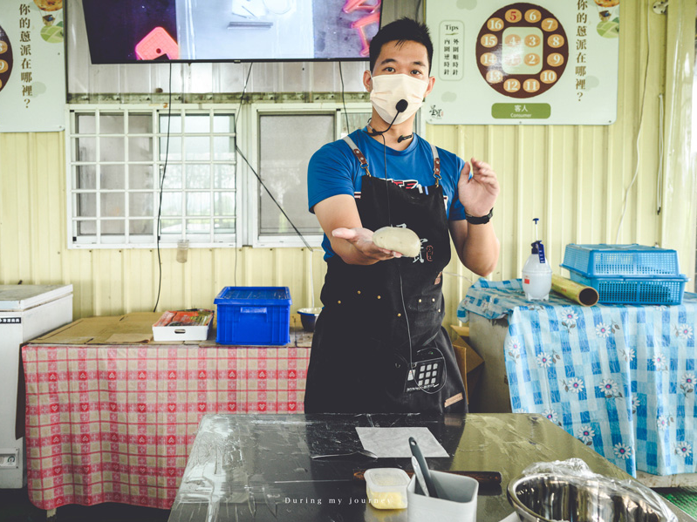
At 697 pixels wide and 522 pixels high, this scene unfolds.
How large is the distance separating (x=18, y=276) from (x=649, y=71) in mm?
4403

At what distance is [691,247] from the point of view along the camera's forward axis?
11.1ft

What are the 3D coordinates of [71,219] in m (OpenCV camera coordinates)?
(-1.81, -0.27, 3.22)

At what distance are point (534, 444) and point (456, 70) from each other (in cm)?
265

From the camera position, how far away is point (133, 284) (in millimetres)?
3286

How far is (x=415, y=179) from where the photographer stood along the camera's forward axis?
5.38ft

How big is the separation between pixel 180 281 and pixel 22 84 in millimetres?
1606

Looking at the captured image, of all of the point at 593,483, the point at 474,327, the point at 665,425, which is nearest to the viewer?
the point at 593,483

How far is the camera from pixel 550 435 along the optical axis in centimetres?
132

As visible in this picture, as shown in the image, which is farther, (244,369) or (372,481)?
(244,369)

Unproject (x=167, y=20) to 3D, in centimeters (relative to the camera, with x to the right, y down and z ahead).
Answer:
(-109, -145, 299)

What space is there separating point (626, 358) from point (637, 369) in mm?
113

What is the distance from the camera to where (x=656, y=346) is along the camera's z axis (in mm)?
2567

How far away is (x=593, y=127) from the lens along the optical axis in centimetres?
337

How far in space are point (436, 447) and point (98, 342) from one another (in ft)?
6.90

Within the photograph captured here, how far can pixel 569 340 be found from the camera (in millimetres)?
2556

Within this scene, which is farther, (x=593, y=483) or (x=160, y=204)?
(x=160, y=204)

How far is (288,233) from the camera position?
11.0 ft

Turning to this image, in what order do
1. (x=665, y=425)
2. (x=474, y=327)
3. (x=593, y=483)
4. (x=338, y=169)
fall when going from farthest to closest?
(x=474, y=327), (x=665, y=425), (x=338, y=169), (x=593, y=483)

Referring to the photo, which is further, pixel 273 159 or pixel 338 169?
pixel 273 159

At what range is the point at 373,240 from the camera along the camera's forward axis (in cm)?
128

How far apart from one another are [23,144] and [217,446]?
116 inches

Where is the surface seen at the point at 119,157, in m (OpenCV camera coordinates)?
(-1.53, -0.69, 3.29)
